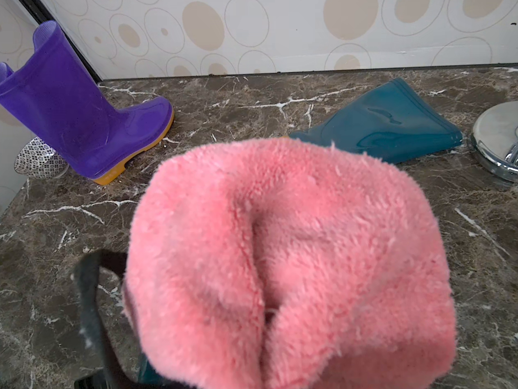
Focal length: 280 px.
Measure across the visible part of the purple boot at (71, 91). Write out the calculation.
Actual size ≈ 25.1 cm
Edge pixels: (31, 56), (140, 152)
Apparent size = √((140 - 31)² + (152 - 56)²) = 145 px
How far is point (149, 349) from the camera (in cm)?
7.6
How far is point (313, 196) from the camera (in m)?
0.082
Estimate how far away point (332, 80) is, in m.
0.607
